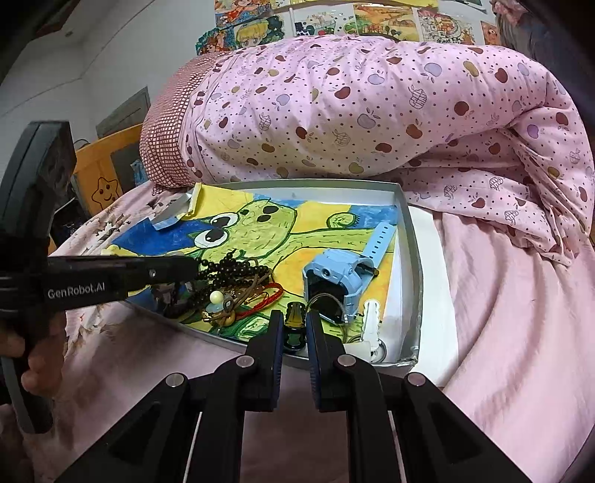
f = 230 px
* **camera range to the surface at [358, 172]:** 28.4 cm
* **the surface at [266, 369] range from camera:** 7.9 cm
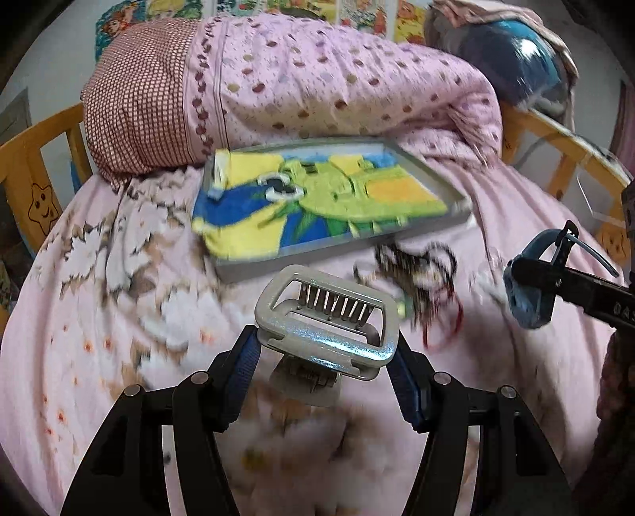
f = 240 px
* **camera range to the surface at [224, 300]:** 20.2 cm
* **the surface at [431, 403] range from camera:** 6.7 cm
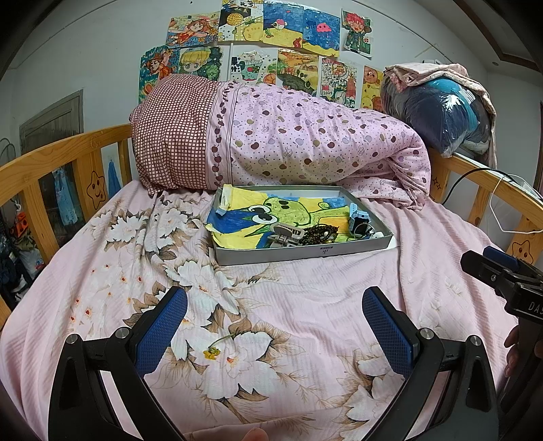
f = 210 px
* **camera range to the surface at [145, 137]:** 45.3 cm
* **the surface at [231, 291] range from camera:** 27.2 cm
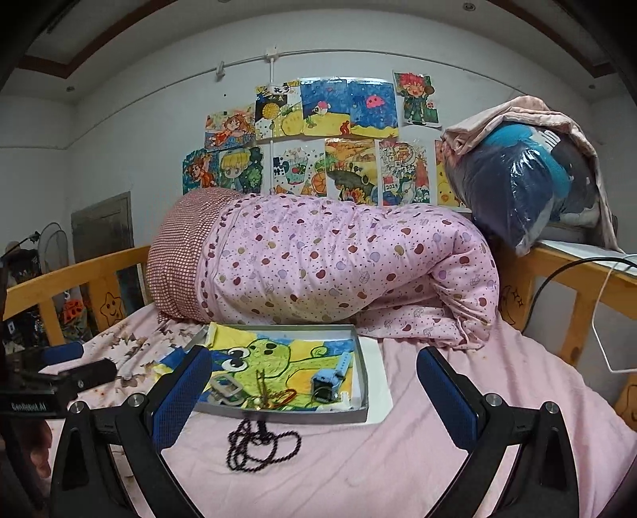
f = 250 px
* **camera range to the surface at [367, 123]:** 105.6 cm
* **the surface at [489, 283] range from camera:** 40.1 cm
